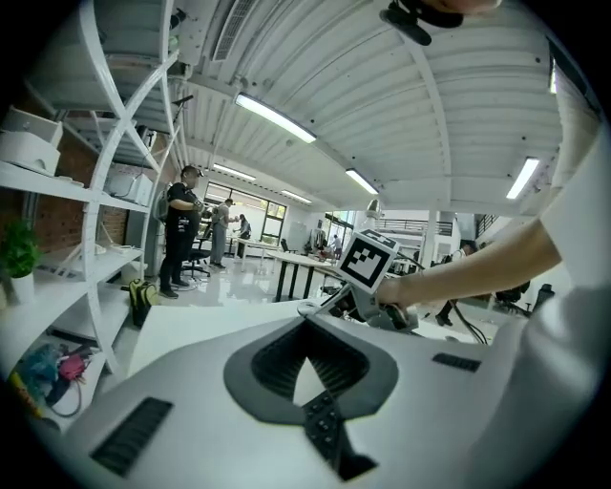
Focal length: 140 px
depth at the spot at pixel (217, 265) ... 3.2 metres
far object the spot at pixel (303, 156) vs the spot at pixel (255, 190) ... The spot at pixel (255, 190)
the spot at pixel (262, 284) vs the spot at pixel (428, 286) nearer ... The spot at pixel (428, 286)
